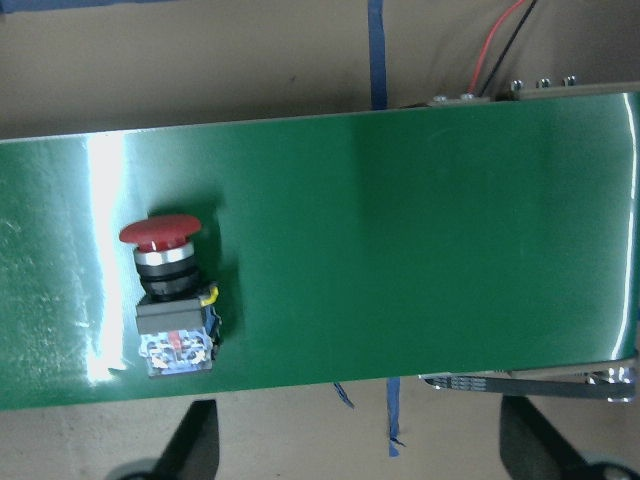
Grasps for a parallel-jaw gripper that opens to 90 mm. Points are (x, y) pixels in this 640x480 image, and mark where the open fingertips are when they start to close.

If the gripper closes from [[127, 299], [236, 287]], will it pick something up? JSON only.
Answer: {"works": true}

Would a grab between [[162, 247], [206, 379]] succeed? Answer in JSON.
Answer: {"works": false, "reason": "finger_hits_object"}

